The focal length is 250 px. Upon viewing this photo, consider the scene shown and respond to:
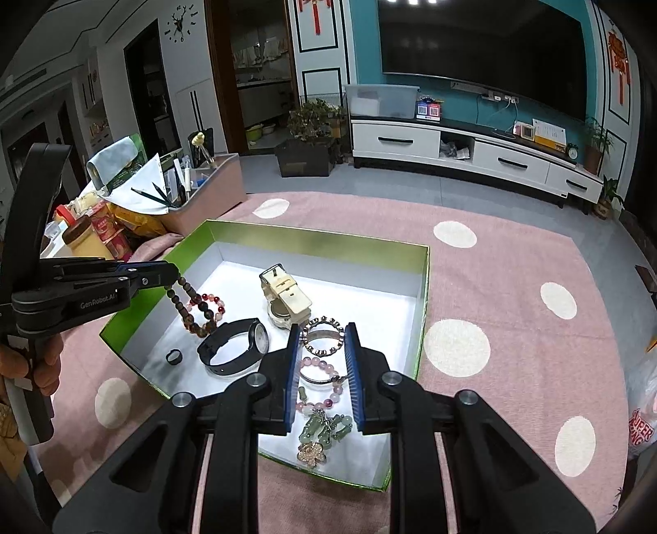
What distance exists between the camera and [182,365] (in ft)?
0.74

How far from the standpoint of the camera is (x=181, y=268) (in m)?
0.28

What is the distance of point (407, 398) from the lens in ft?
0.22

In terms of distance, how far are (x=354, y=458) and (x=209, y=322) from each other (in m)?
0.20

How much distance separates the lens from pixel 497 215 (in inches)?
46.98

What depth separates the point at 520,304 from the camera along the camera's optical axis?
9.55 inches

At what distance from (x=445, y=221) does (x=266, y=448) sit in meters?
0.40

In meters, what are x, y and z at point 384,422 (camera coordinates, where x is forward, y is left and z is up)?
(0.064, -0.018, -0.047)

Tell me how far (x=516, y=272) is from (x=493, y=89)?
70.43 inches

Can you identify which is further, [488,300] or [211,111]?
[211,111]

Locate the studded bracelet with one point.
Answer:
[323,337]

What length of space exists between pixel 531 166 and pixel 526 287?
1.61 metres

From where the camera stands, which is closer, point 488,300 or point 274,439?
point 274,439

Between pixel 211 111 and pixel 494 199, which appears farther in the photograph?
pixel 211 111

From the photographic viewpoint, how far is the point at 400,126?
4.621 feet

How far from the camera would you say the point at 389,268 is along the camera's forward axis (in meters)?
0.26

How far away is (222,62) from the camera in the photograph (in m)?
1.76

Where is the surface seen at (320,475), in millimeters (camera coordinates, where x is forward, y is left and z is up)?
(97, 2, -106)
